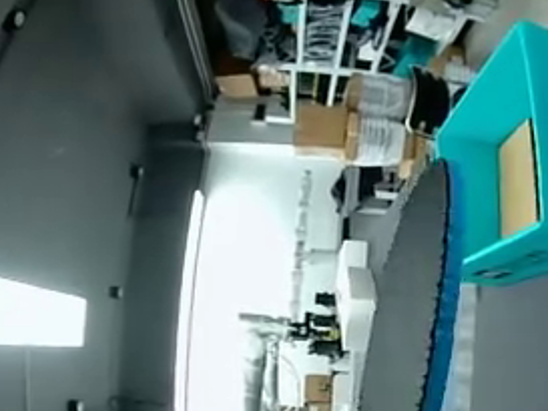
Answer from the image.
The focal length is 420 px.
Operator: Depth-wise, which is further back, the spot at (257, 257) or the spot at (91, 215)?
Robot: The spot at (257, 257).
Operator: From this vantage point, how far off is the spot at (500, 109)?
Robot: 0.66 m from the camera.
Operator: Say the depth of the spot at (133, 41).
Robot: Roughly 3.79 m.
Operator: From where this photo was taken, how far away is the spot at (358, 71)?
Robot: I'd estimate 3.96 m.
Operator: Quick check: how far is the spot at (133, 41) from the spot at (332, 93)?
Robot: About 2.15 m apart.
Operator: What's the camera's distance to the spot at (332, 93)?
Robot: Roughly 4.49 m from the viewpoint.
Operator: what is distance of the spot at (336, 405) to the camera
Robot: I'd say 3.95 m.
